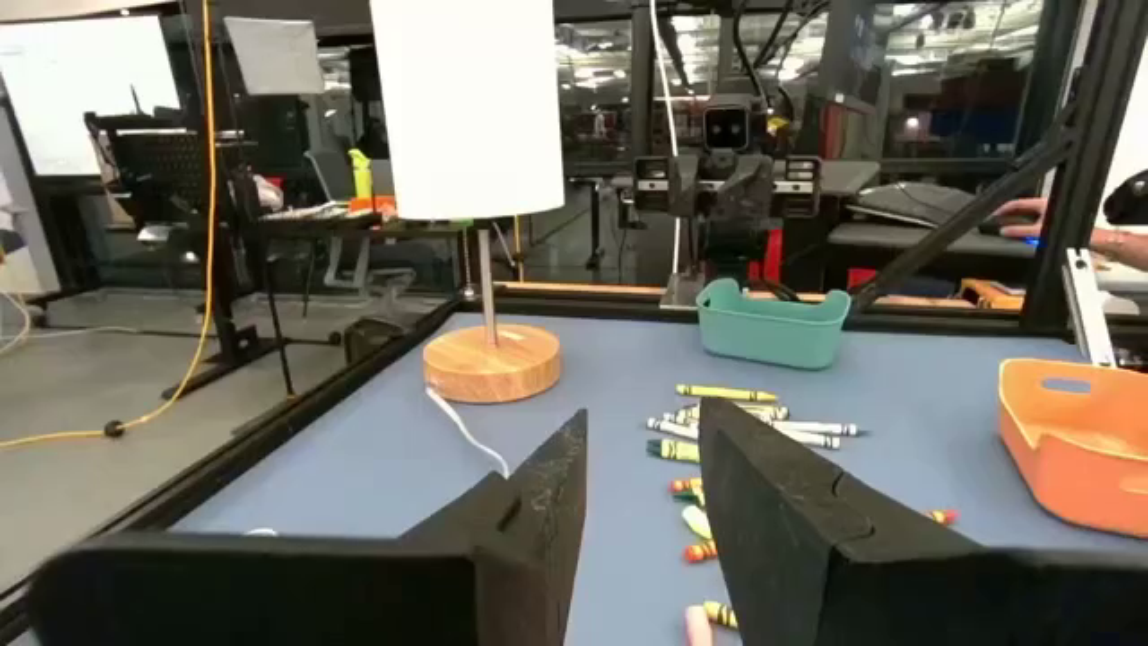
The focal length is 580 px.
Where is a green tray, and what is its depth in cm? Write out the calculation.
Location: (782, 332)
Opposite edges: (700, 316), (839, 331)
Span in pixels = √((839 − 700)² + (331 − 316)²) = 140 px
True span ≈ 14.0 cm
Distance from the camera = focal length × true span / span in pixels = 580 × 14.0 / 140 = 58.0 cm
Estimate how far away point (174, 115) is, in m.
2.17
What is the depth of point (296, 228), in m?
2.12
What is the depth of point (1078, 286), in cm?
62.0
